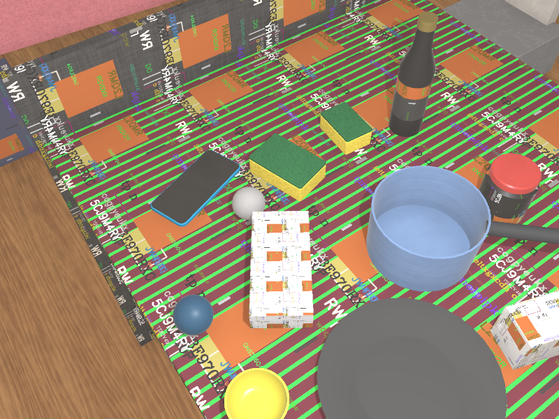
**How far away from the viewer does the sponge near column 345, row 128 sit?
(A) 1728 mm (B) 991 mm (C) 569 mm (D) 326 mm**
B

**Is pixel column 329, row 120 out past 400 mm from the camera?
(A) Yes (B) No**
A

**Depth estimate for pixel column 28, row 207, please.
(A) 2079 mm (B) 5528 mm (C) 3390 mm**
A

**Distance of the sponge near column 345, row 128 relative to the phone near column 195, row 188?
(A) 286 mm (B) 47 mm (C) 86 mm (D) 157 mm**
A

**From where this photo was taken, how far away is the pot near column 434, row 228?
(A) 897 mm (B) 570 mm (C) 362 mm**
A

